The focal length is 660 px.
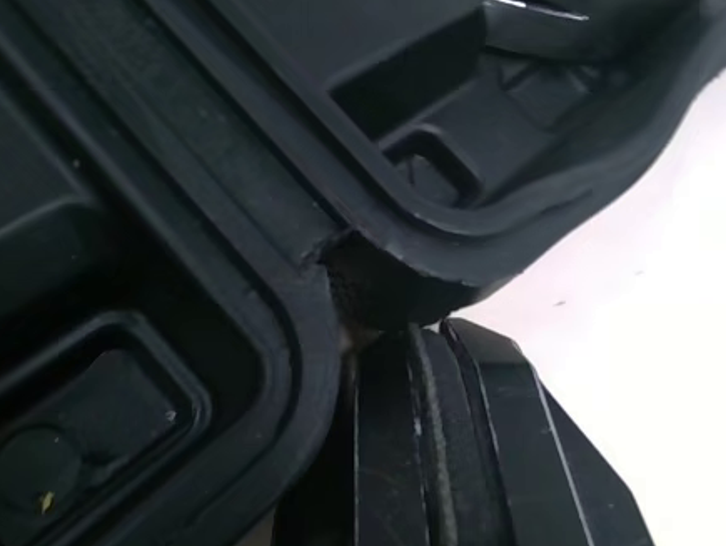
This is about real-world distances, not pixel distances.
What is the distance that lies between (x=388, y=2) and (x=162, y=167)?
0.138 feet

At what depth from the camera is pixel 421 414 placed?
0.069 m

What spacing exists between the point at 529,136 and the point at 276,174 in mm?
45

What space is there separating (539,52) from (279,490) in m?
0.083

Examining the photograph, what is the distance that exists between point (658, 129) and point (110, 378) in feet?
0.268

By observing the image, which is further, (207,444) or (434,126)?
(434,126)

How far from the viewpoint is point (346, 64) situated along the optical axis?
0.082 meters

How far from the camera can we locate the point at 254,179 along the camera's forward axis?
0.232ft

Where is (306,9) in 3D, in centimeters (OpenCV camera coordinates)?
(-0.7, -3.4, 8.5)

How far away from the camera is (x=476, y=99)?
0.101 meters

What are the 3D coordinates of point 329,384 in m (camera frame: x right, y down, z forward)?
(-0.003, 0.011, 0.064)

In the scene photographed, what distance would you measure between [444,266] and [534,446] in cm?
2.1

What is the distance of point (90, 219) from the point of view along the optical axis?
0.070 m

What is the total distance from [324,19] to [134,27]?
2.4 cm

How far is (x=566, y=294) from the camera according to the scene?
0.113 metres

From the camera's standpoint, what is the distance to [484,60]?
106 millimetres

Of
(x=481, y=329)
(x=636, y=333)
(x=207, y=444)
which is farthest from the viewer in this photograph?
(x=636, y=333)

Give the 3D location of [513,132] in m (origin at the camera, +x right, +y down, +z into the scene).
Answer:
(0.022, -0.021, 0.098)

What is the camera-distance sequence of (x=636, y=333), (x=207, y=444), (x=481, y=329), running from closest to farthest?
(x=207, y=444) < (x=481, y=329) < (x=636, y=333)

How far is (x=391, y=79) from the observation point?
0.290ft

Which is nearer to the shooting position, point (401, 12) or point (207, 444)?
point (207, 444)

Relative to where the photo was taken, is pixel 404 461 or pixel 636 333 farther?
pixel 636 333

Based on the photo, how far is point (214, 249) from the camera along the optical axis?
6.8 centimetres
